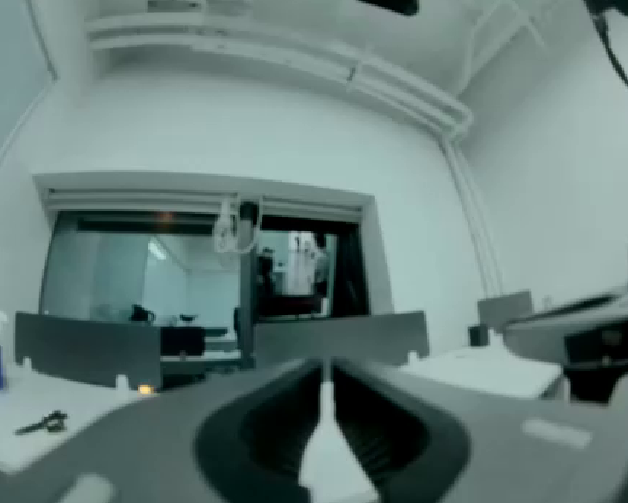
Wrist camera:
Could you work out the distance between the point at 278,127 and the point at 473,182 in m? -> 1.96
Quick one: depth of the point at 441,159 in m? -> 1.94
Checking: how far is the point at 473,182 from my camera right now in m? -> 1.88
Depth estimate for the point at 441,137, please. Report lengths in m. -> 1.99
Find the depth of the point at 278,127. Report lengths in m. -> 1.33
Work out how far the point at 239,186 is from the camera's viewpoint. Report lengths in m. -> 1.18
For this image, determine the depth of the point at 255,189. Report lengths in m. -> 1.23
